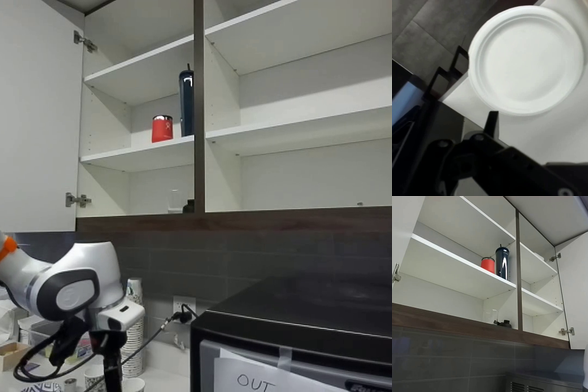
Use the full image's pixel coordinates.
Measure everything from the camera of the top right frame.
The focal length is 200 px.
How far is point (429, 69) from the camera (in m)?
1.215
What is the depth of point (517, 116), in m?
0.460
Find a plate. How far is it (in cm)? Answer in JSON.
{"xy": [526, 61], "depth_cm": 38.7}
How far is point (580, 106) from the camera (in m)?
0.469
